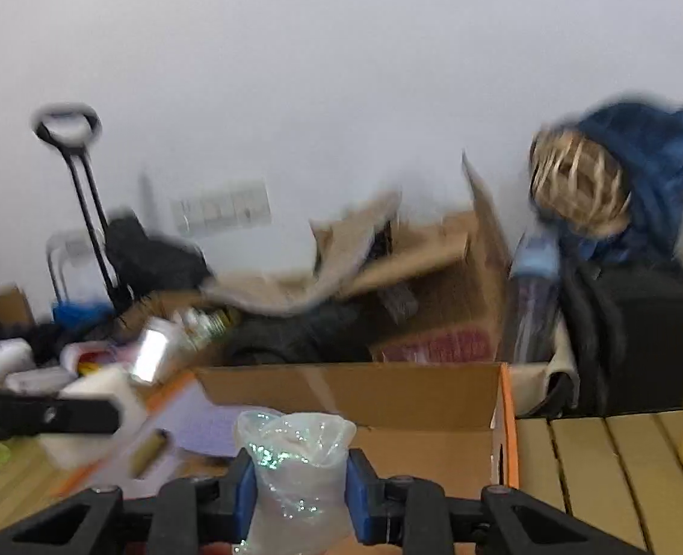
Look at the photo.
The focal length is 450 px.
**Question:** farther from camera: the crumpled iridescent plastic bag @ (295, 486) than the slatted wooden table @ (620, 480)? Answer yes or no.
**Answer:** No.

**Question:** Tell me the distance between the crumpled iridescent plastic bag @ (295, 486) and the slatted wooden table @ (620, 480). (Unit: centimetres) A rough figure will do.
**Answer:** approx 30 cm

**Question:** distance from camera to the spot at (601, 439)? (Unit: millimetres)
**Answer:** I'd estimate 335 mm.

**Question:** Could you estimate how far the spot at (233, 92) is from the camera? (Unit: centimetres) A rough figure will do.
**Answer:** The camera is 94 cm from the spot at (233, 92).

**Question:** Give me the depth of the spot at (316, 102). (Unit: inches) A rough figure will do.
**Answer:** 36 in from the camera.

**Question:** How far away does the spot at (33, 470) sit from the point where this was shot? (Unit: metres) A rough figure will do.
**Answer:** Close to 0.42 m.

